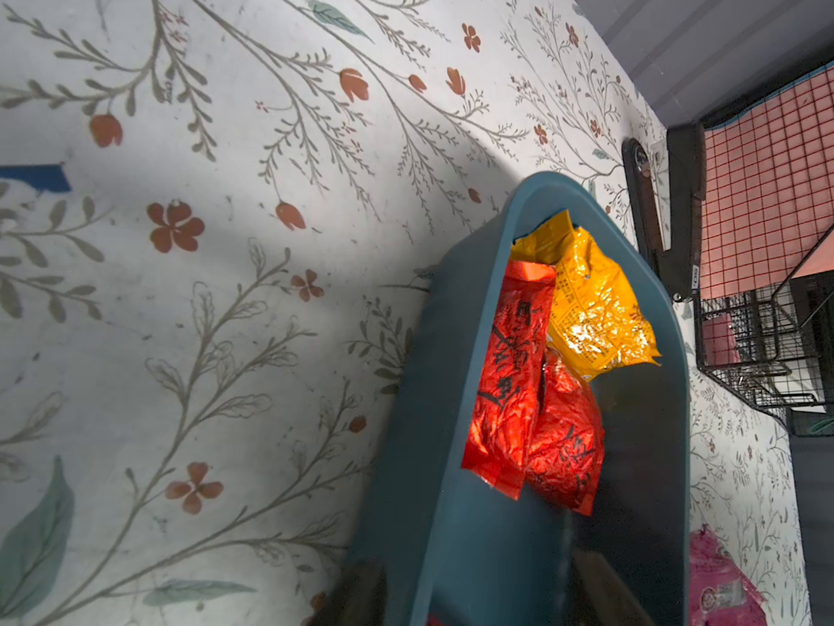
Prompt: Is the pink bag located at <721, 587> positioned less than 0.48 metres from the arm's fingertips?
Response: Yep.

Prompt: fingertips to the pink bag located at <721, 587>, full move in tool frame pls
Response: Right by 0.160 metres, down by 0.163 metres, forward by 0.108 metres.

